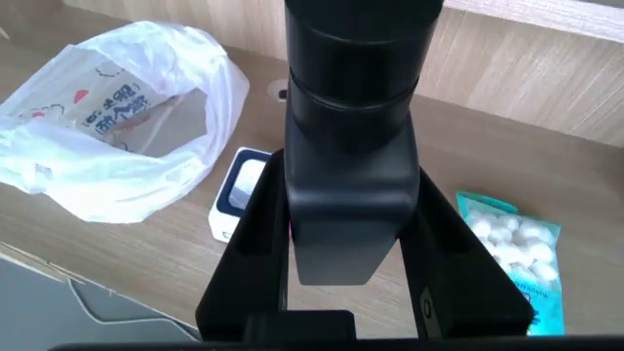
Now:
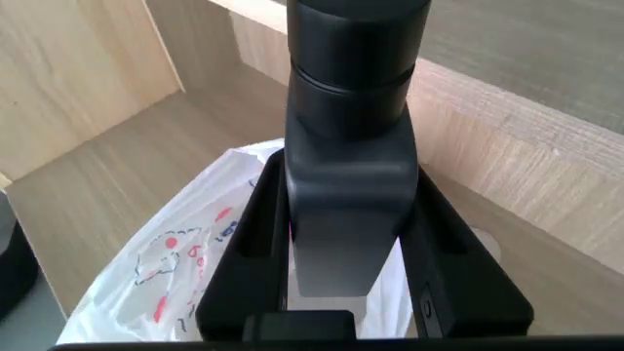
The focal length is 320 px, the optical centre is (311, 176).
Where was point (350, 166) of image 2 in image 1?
moved
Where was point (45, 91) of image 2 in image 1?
out of view
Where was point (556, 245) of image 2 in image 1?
hidden
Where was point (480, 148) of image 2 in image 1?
[267, 24]
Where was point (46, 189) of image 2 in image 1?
out of view
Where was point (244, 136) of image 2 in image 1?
hidden
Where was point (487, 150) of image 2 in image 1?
[272, 24]
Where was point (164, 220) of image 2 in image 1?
[24, 94]
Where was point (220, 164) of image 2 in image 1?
[64, 55]
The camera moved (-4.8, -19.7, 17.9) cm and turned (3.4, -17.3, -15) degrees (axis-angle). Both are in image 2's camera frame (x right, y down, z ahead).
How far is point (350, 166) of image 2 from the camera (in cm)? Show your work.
In image 1: it moved, so can't triangulate
Depth ≈ 8.0 cm
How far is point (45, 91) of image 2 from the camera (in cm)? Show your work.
In image 1: out of view, so can't triangulate
Depth ≈ 49.1 cm
